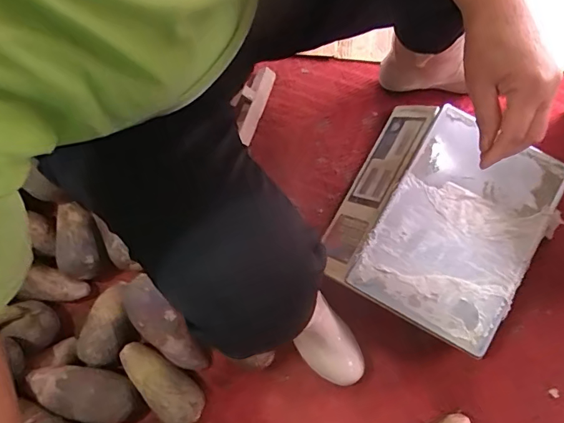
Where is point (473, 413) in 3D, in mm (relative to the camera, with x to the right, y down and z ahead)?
(314, 331, 664)

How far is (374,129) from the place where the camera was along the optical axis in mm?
788

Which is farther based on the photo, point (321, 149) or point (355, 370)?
point (321, 149)

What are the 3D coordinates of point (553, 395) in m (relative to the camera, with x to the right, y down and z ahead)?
(0.453, 0.307, 0.665)

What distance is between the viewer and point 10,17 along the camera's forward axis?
212 mm

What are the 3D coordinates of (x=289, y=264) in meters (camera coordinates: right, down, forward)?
(0.007, 0.047, 0.371)

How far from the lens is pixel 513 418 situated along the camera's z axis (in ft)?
2.156

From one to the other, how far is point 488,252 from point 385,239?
0.158 metres

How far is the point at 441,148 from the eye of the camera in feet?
2.179

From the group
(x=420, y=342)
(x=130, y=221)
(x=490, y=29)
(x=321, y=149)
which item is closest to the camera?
(x=490, y=29)

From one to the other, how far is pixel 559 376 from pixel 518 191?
12.79 inches

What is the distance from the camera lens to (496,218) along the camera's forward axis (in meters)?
0.634

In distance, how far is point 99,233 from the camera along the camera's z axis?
0.744m

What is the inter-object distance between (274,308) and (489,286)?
0.408 m

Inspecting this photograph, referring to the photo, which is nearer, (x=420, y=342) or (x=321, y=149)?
(x=420, y=342)

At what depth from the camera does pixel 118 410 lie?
664 millimetres

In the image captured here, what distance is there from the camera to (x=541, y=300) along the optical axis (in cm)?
69.8

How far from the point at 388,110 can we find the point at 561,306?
0.463 meters

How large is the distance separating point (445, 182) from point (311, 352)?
344 mm

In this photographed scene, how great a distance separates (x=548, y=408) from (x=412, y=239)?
14.69 inches

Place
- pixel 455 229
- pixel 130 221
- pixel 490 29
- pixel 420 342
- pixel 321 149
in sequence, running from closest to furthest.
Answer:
pixel 490 29
pixel 130 221
pixel 455 229
pixel 420 342
pixel 321 149

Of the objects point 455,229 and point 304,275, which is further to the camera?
point 455,229

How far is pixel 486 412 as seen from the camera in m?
0.662
